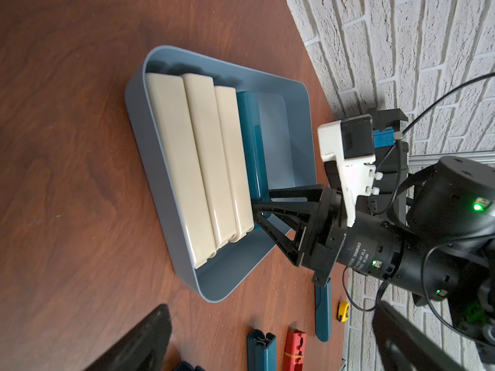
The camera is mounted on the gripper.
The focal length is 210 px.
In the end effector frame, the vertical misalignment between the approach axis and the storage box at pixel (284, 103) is 0.051 meters up.
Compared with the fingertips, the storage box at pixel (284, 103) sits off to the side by 0.015 meters right.
